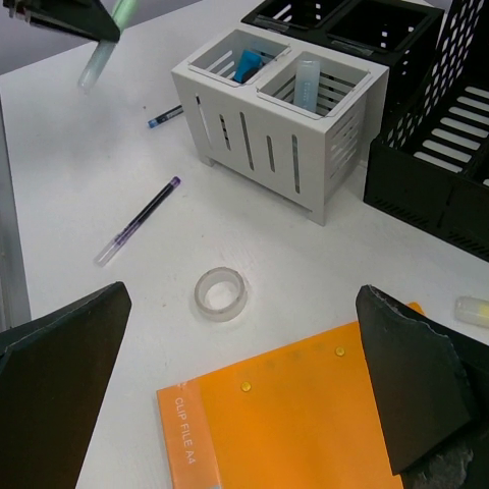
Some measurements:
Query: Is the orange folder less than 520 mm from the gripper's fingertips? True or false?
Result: True
